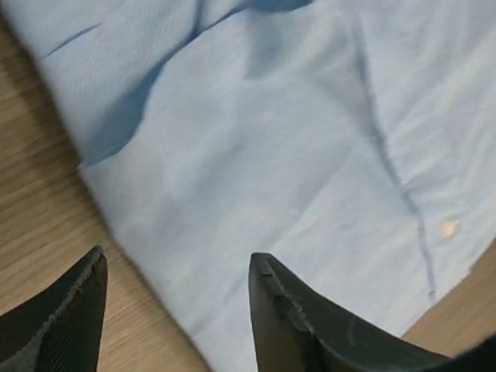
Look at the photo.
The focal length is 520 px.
Along the horizontal axis, does the white button at (451, 226) sit right of the gripper?
Yes
Imagine someone sliding the white button at (451, 226) over to the cloth at (302, 69). Right or left, in the image?
left
Will moving the gripper forward by 2 inches undershoot the white button at (451, 226) at the fingertips?
Yes
Can you tell me whether moving the gripper 7.2 inches forward would leave its fingertips short of the cloth at (302, 69)?
No
On the screen, which way vertically is the cloth at (302, 69) from the white button at (451, 226)? Up or down?
up
